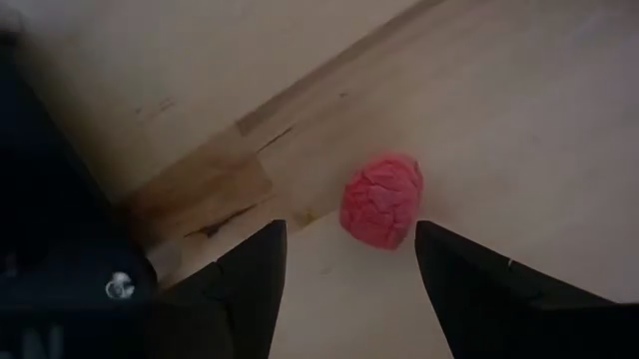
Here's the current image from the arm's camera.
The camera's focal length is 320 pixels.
From the lens, the crinkled pink-red toy fruit located at (380, 200) is about 10.7 centimetres away.
Of point (513, 210) and point (213, 290), the one farther from the camera is point (513, 210).
The vector from point (365, 200) to point (513, 210) has a length of 5.6 centimetres.
